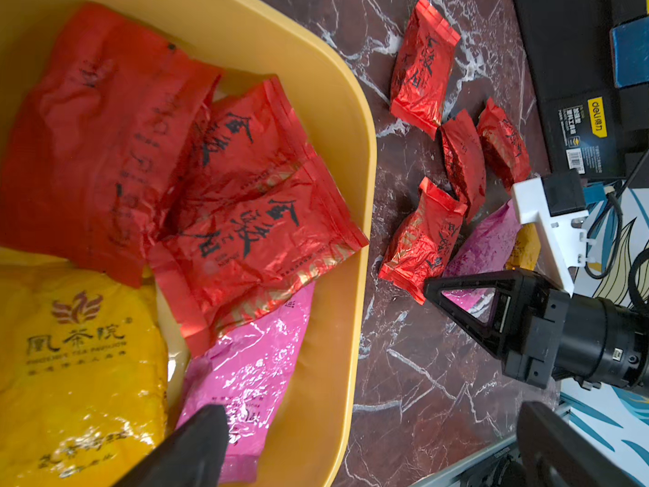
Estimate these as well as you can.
required lateral move for the pink sachet @ (239, 376):
Left.
fingers to the pink sachet @ (239, 376) forward along the gripper's axis:
2.3 in.
